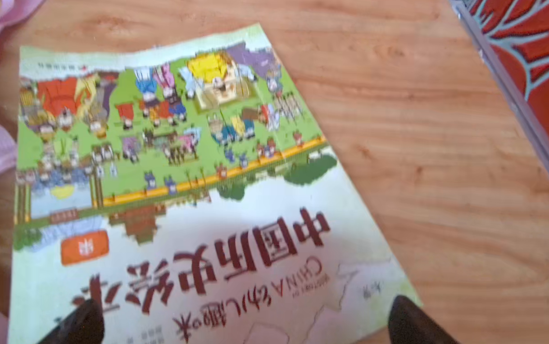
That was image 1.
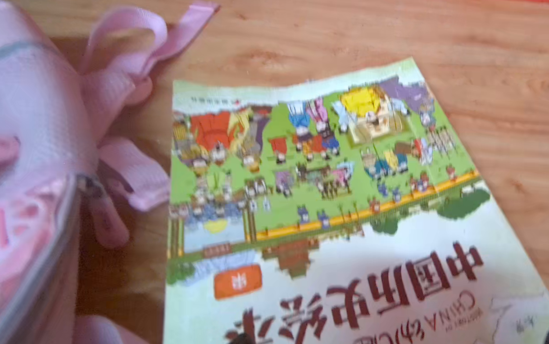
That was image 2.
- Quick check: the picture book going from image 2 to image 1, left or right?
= left
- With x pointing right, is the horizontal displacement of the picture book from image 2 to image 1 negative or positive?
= negative
